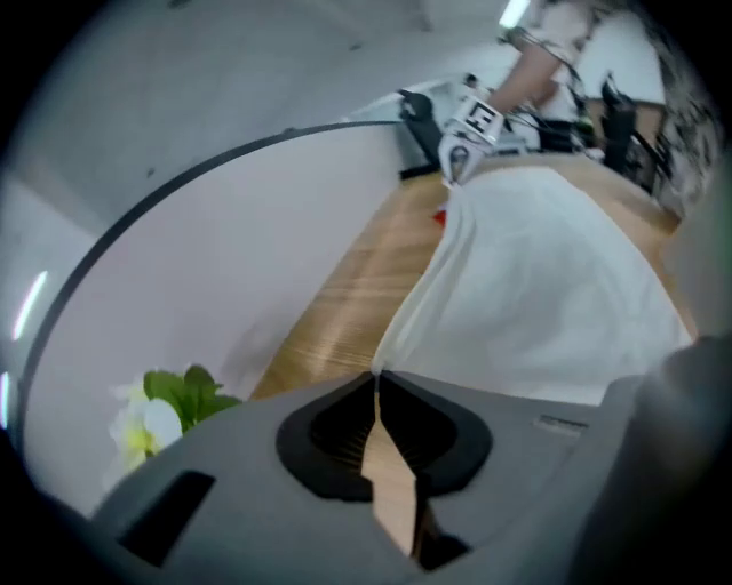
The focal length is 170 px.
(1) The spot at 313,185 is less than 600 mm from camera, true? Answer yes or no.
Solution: Yes.
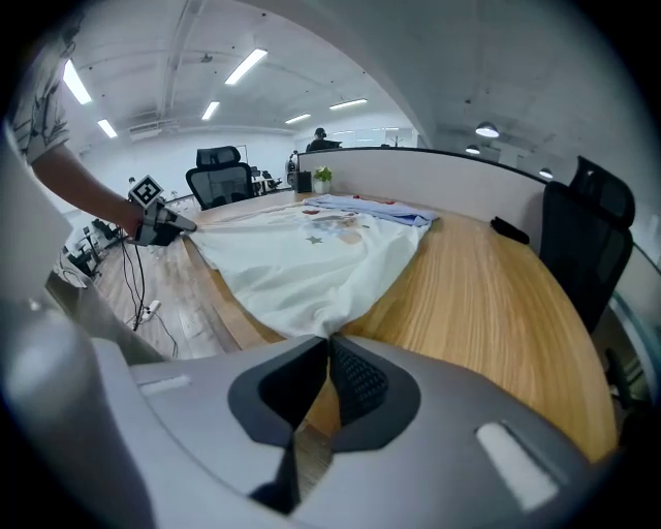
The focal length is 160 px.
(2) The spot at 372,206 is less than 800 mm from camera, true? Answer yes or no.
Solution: Yes.
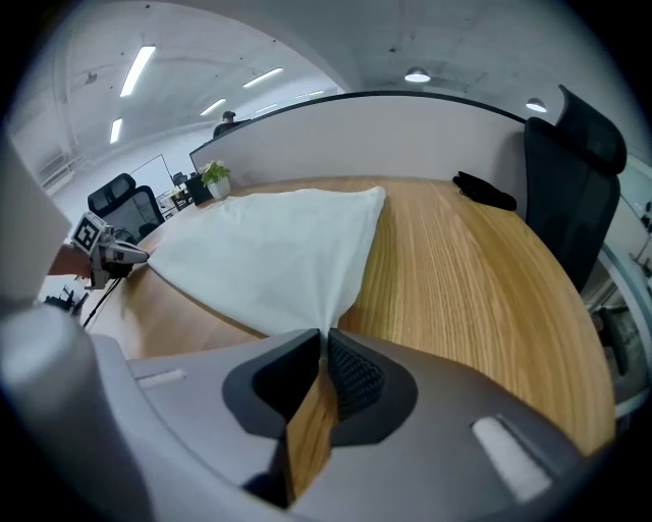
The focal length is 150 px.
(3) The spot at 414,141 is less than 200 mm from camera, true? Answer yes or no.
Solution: No.
